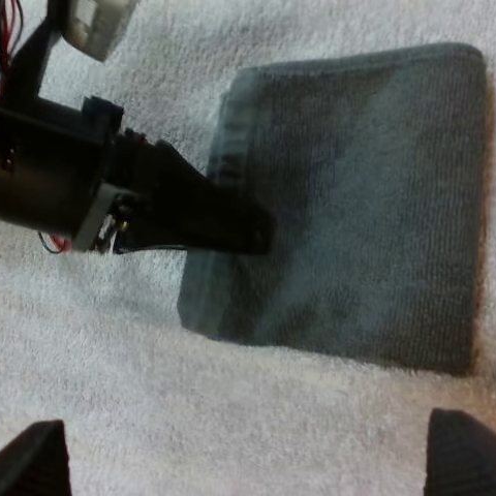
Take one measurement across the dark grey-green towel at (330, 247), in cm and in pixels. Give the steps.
Real size ≈ 15.6 cm
Opposite edges: (323, 353), (343, 59)
Size in pixels = √((343 - 323)² + (353 - 59)²) = 295 px
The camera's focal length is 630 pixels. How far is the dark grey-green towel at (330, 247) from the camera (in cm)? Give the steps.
Distance from the camera = focal length · real size / size in pixels = 630 · 15.6 / 295 = 33.3 cm
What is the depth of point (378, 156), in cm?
32.1
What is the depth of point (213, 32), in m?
0.38
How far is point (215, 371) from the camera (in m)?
0.35
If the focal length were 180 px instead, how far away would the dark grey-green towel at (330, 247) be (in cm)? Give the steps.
Distance from the camera = focal length · real size / size in pixels = 180 · 15.6 / 295 = 9.5 cm
